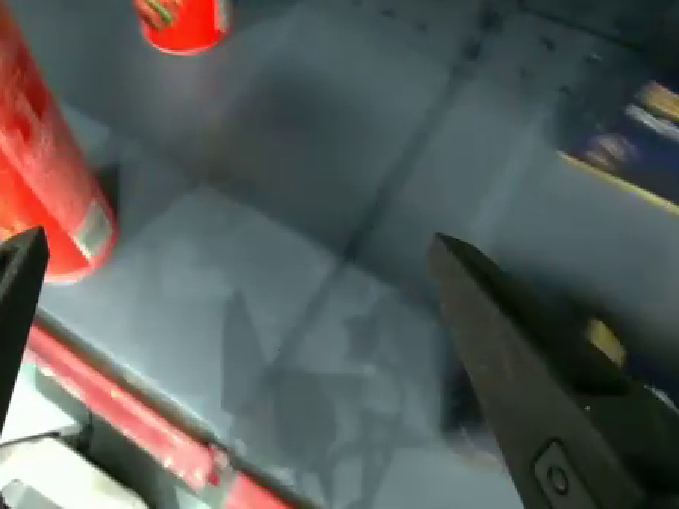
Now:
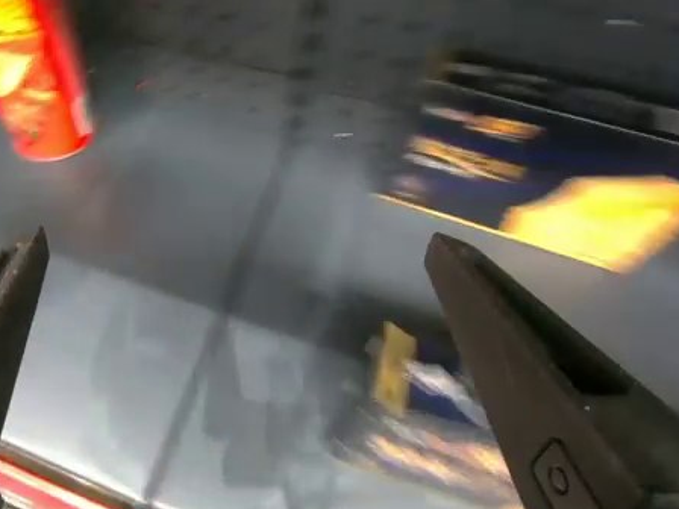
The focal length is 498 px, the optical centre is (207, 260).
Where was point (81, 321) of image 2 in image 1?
[187, 239]
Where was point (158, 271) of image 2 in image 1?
[278, 200]
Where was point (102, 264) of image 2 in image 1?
[218, 180]
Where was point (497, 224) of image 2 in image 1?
out of view
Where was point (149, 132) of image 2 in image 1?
[291, 37]
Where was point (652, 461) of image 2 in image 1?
on the gripper
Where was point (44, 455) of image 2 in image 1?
[132, 370]
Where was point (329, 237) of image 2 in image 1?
[486, 195]
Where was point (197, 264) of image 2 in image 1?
[324, 199]
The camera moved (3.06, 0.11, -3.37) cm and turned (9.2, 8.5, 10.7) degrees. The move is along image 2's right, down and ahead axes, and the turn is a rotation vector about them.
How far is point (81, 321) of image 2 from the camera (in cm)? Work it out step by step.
Match in image 1: (187, 239)
Lens distortion: small
Corrected for the turn = (187, 239) rotated by (-9.2, -8.5, -10.7) degrees = (116, 330)
Disparity in x = 116 − 81 = 35 px
Pixels from centre = 116 − 207 = -91 px
Depth = (focal length × move right − pixels from centre × move ahead) / disparity = (498 × 3.06 − (-91) × (-3.37)) / 35 = (1523.88 − 306.67) / 35 = 1217.21 / 35 = 34.8 cm
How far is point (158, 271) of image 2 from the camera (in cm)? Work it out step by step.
Match in image 1: (278, 200)
Lens distortion: small
Corrected for the turn = (278, 200) rotated by (-9.2, -8.5, -10.7) degrees = (199, 275)
Disparity in x = 199 − 158 = 41 px
Pixels from centre = 199 − 207 = -8 px
Depth = (focal length × move right − pixels from centre × move ahead) / disparity = (498 × 3.06 − (-8) × (-3.37)) / 41 = (1523.88 − 26.96) / 41 = 1496.92 / 41 = 36.5 cm
